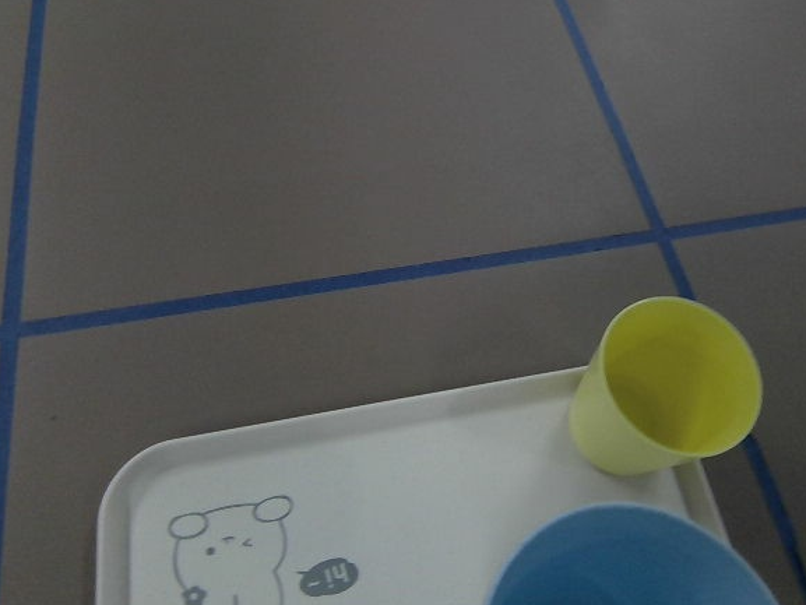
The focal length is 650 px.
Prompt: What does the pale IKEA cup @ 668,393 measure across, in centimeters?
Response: ~9cm

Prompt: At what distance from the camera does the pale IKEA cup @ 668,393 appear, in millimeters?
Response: ~356mm

